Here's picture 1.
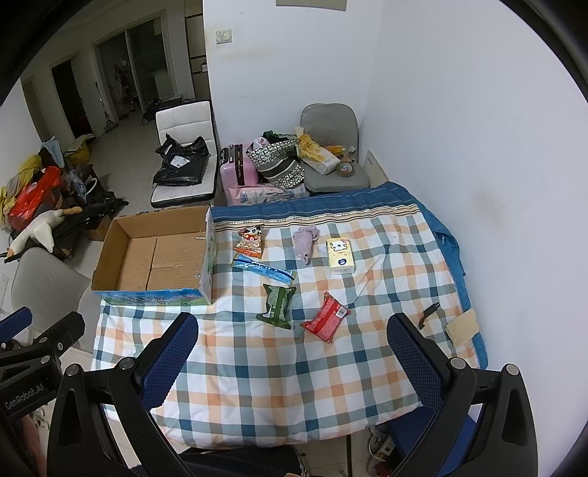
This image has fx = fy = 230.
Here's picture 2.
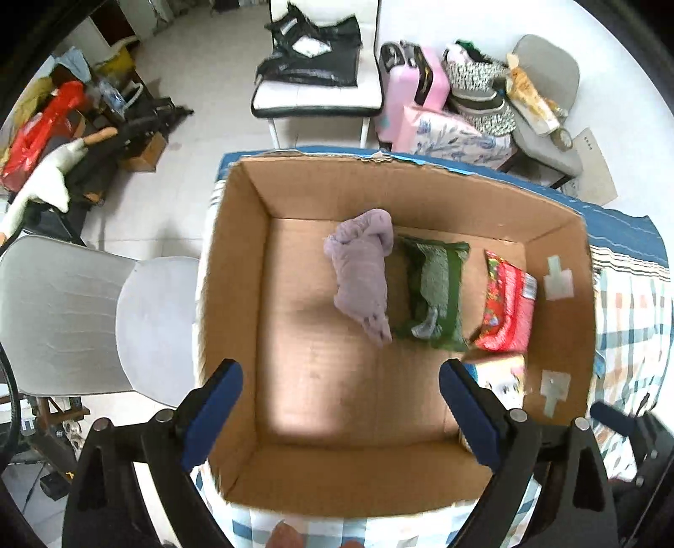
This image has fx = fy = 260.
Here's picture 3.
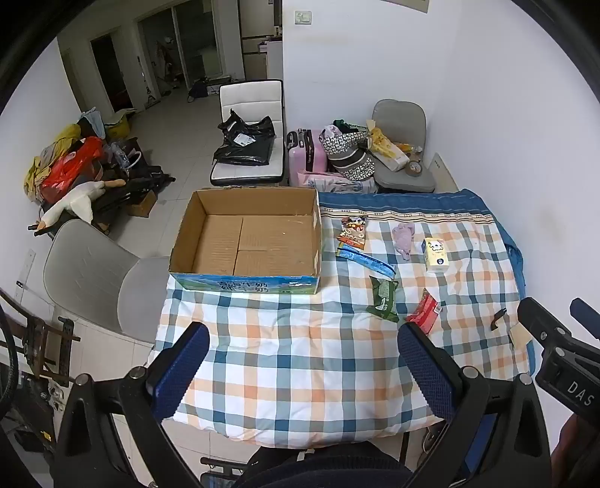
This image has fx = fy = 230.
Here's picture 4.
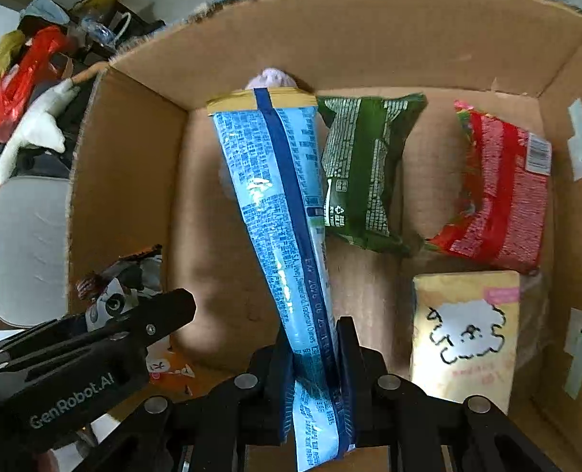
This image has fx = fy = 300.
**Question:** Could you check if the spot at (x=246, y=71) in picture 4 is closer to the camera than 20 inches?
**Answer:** yes

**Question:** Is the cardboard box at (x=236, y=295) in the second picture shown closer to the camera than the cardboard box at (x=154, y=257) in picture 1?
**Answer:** yes

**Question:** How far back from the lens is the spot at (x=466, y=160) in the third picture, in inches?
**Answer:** 36.2 inches

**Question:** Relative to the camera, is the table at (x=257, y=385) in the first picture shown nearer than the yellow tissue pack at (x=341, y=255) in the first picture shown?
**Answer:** yes

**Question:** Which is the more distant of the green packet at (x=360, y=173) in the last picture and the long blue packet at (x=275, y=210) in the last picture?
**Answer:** the green packet

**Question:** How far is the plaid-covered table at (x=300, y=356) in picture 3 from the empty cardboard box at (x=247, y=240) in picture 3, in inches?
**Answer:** 13.4 inches

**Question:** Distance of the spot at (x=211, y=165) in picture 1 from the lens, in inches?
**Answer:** 54.1 inches

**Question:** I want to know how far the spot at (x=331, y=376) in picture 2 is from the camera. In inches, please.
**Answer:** 9.8 inches

